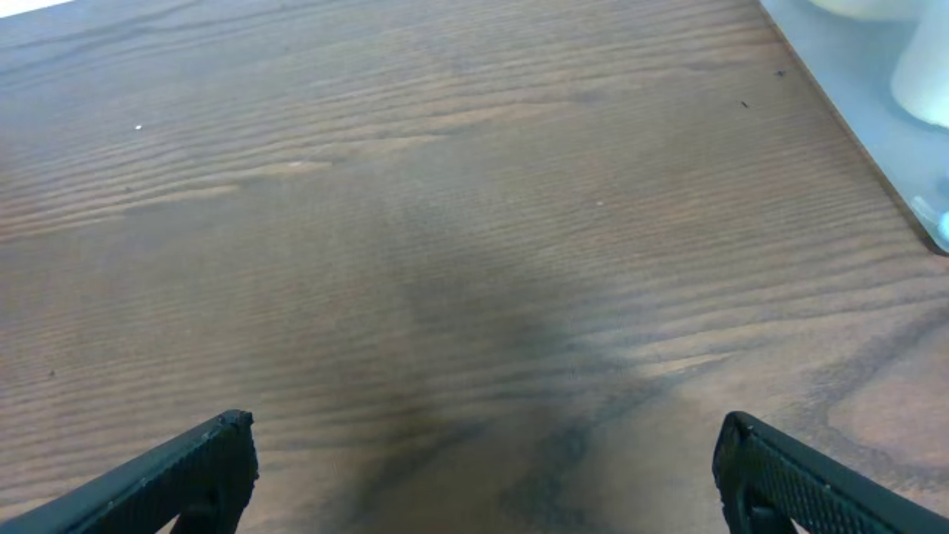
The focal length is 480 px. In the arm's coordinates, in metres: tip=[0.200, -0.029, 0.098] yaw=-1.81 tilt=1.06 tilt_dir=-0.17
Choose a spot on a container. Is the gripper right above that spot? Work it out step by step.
Container: at (890, 89)
Spot straight below the gripper: (510, 514)
Offset right in the picture ≈ 0.229 m
Offset up in the picture ≈ 0.218 m
Picture right, in the arm's axes = (cos(yaw), sin(yaw)) = (cos(-1.81), sin(-1.81)) = (-0.237, -0.972)
Picture up, in the arm's axes = (-sin(yaw), cos(yaw)) = (0.972, -0.237)
Move = offset right · picture right + offset up · picture up = 0.229 · (-0.237, -0.972) + 0.218 · (0.972, -0.237) = (0.158, -0.274) m
Goal = tip + move = (0.200, -0.029) + (0.158, -0.274) = (0.358, -0.303) m
Distance to move = √(0.158² + (-0.274)²) = 0.316 m
Lined up (within 0.02 m)? 0.316 ≥ 0.02, so no
